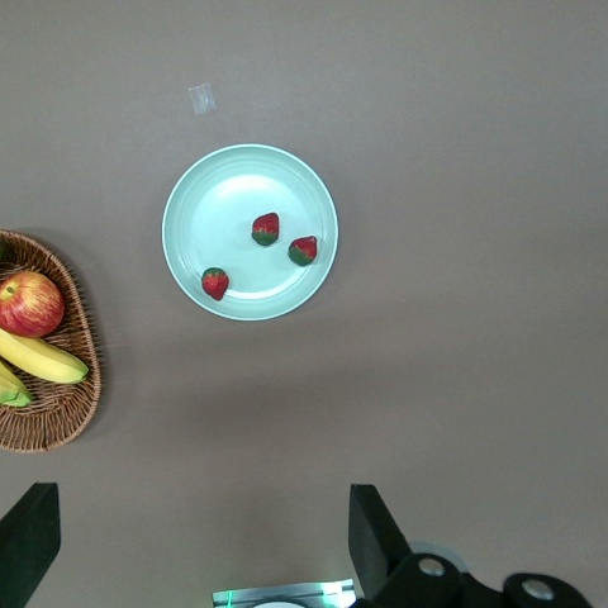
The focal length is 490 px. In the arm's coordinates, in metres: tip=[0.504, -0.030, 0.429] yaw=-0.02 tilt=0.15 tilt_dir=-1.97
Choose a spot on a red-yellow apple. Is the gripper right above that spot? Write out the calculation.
Red-yellow apple: at (25, 307)
Where the gripper would land: (248, 279)
Gap right in the image ≈ -0.244 m
Gap up in the image ≈ -0.017 m
Image right, in the arm's axes = (cos(yaw), sin(yaw)) = (cos(-0.02), sin(-0.02)) = (1.000, -0.020)
Image up, in the arm's axes = (-sin(yaw), cos(yaw)) = (0.020, 1.000)
Move = gap right × image right + gap up × image up = -0.244 × (1.000, -0.020) + (-0.017) × (0.020, 1.000) = (-0.244, -0.012) m
Target = tip + move = (0.504, -0.030) + (-0.244, -0.012) = (0.260, -0.042) m
Distance to move = √((-0.244)² + (-0.012)²) = 0.244 m
Lined up (within 0.02 m)? 0.244 ≥ 0.02, so no
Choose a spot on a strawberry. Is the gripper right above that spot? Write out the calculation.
Strawberry: at (214, 278)
Where the gripper would land: (248, 279)
Gap right in the image ≈ -0.037 m
Gap up in the image ≈ 0.006 m
Image right, in the arm's axes = (cos(yaw), sin(yaw)) = (cos(-0.02), sin(-0.02)) = (1.000, -0.020)
Image up, in the arm's axes = (-sin(yaw), cos(yaw)) = (0.020, 1.000)
Move = gap right × image right + gap up × image up = -0.037 × (1.000, -0.020) + 0.006 × (0.020, 1.000) = (-0.037, 0.007) m
Target = tip + move = (0.504, -0.030) + (-0.037, 0.007) = (0.467, -0.023) m
Distance to move = √((-0.037)² + 0.007²) = 0.038 m
Lined up (within 0.02 m)? 0.038 ≥ 0.02, so no
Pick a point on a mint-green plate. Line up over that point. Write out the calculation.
Mint-green plate: at (242, 183)
Where the gripper would land: (248, 279)
Gap right in the image ≈ -0.004 m
Gap up in the image ≈ 0.111 m
Image right, in the arm's axes = (cos(yaw), sin(yaw)) = (cos(-0.02), sin(-0.02)) = (1.000, -0.020)
Image up, in the arm's axes = (-sin(yaw), cos(yaw)) = (0.020, 1.000)
Move = gap right × image right + gap up × image up = -0.004 × (1.000, -0.020) + 0.111 × (0.020, 1.000) = (-0.002, 0.111) m
Target = tip + move = (0.504, -0.030) + (-0.002, 0.111) = (0.502, 0.081) m
Distance to move = √((-0.002)² + 0.111²) = 0.111 m
Lined up already (within 0.02 m)? 0.111 ≥ 0.02, so no
